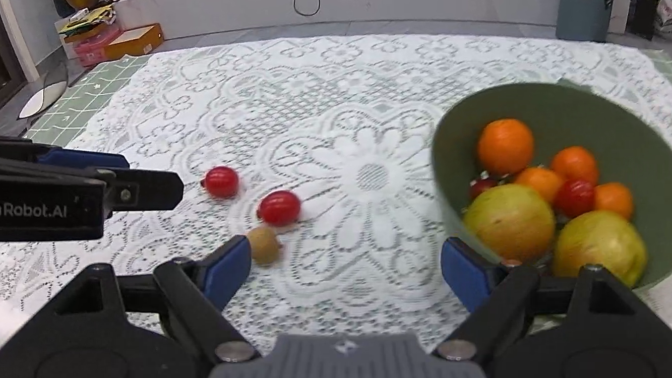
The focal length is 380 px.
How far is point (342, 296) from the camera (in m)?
0.255
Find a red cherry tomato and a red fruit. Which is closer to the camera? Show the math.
Red cherry tomato: at (278, 210), depth ≈ 29.7 cm
Red fruit: at (575, 196), depth ≈ 23.4 cm
Comparison: 23.4 < 29.7
Closer to the camera: red fruit
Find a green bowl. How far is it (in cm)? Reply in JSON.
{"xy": [564, 117], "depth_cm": 28.9}
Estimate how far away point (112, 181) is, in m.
0.139
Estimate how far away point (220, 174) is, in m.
0.334
